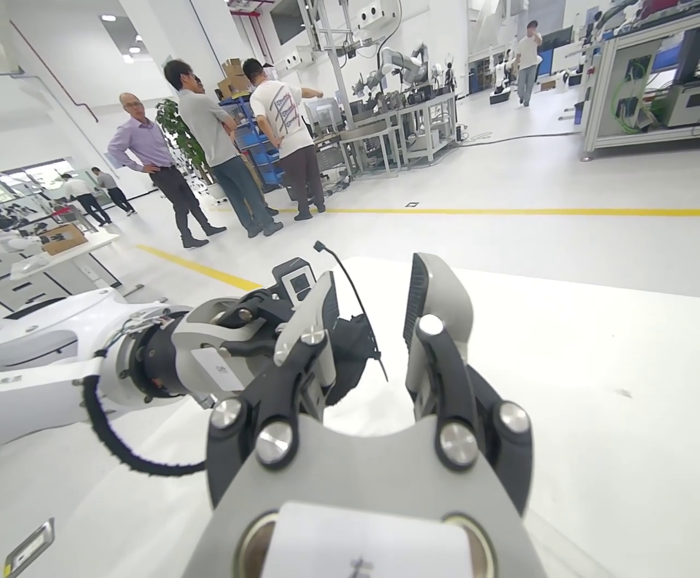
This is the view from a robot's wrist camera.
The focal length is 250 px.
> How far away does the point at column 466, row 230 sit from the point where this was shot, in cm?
200.0 cm
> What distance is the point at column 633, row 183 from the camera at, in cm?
188.9 cm
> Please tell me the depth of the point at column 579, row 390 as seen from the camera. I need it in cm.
27.4 cm
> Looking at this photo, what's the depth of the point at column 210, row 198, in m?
5.376 m
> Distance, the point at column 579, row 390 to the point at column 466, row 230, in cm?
187.0 cm
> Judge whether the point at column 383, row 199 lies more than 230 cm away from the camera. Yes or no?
yes
